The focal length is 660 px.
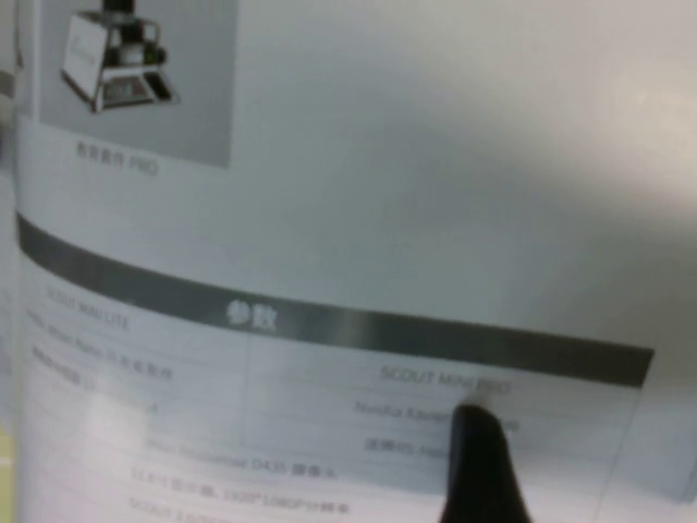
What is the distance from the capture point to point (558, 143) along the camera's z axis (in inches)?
4.08

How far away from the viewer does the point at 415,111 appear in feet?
0.343

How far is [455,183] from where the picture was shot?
0.349 feet

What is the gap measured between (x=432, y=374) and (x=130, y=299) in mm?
57

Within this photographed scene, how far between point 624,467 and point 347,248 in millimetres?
62

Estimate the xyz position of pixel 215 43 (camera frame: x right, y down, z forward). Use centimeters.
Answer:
(-2.1, -3.8, 10.8)

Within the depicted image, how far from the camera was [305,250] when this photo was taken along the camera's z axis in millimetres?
112

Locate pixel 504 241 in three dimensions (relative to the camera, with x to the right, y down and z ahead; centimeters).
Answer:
(2.6, -0.6, 10.8)

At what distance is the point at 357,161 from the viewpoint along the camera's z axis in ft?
0.353

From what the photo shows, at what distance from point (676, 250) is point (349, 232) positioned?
0.172 ft

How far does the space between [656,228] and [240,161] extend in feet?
0.223

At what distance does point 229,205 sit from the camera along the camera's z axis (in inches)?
4.45

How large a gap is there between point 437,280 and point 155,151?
0.174ft

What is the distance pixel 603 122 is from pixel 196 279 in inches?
2.84

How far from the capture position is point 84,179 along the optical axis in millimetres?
119

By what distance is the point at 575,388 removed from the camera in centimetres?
11.3

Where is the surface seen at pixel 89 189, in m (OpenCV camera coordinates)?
(-0.046, -0.016, 0.119)

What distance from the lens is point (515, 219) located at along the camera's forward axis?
107mm
